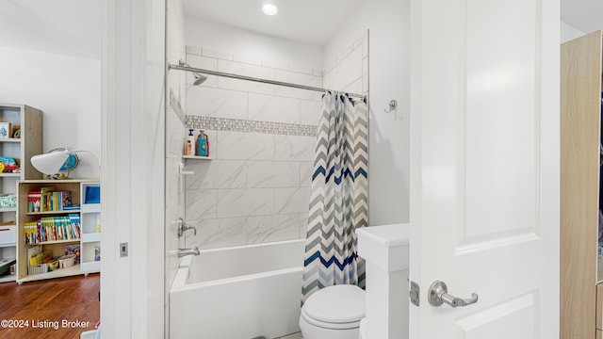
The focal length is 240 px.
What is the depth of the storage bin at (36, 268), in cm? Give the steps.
Edges: (27, 271), (48, 267)
Actual span ≈ 23.3 cm
Span in pixels = sqrt((48 - 27)^2 + (271 - 267)^2) = 21 px
Depth = focal length * actual span / span in pixels = 240 * 23.3 / 21 = 266.3 cm
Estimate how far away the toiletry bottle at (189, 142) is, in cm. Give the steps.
Edges: (190, 128), (189, 156)
Actual span ≈ 24.5 cm
Span in pixels = sqrt((190 - 189)^2 + (156 - 128)^2) = 28 px
Depth = focal length * actual span / span in pixels = 240 * 24.5 / 28 = 210.0 cm
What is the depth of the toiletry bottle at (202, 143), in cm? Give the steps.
Edges: (202, 130), (202, 156)
Actual span ≈ 24.3 cm
Span in pixels = 156 - 130 = 26 px
Depth = focal length * actual span / span in pixels = 240 * 24.3 / 26 = 224.3 cm
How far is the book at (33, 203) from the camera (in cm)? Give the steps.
Edges: (34, 191), (34, 212)
Actual span ≈ 24.1 cm
Span in pixels = 212 - 191 = 21 px
Depth = focal length * actual span / span in pixels = 240 * 24.1 / 21 = 275.4 cm
